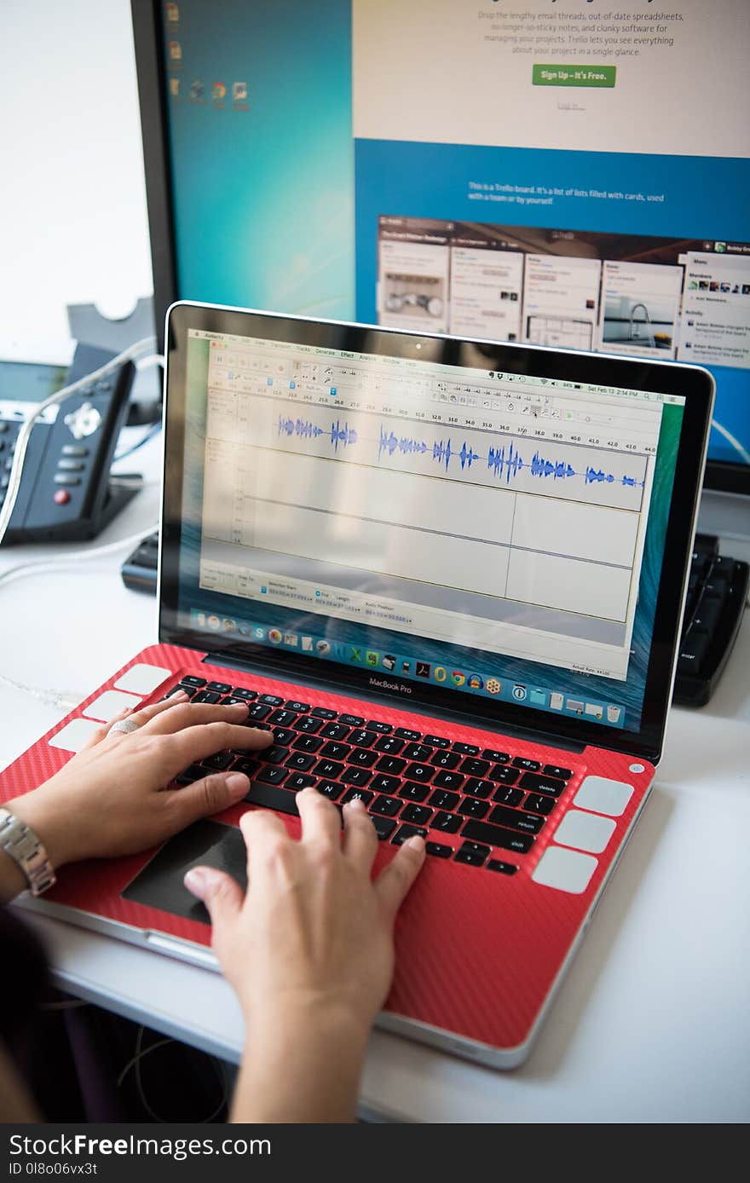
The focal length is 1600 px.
how far between the laptop screen at x=426, y=520 and the black laptop keyboard at x=390, y=777
a: 32 centimetres b: 16 centimetres c: 60 centimetres d: 9 centimetres
Answer: b: 16 centimetres
What is the depth value of the laptop hinge at x=406, y=706?
a: 104 centimetres b: 23 centimetres c: 11 centimetres d: 49 centimetres
Answer: a: 104 centimetres
Compare the depth of the point at x=428, y=994 and the laptop screen at x=426, y=520; which is closer to the camera?
a: the point at x=428, y=994 b: the laptop screen at x=426, y=520
Answer: a: the point at x=428, y=994
What's the range from the camera to the black laptop keyboard at x=390, y=777?
a: 10 centimetres b: 22 centimetres c: 97 centimetres d: 46 centimetres
Answer: c: 97 centimetres
distance camera the point at x=400, y=375
a: 100 centimetres b: 58 centimetres c: 170 centimetres d: 291 centimetres
Answer: a: 100 centimetres
In this image, is the point at x=15, y=993 over 60 centimetres away from the camera?
a: No b: Yes
Answer: b: Yes
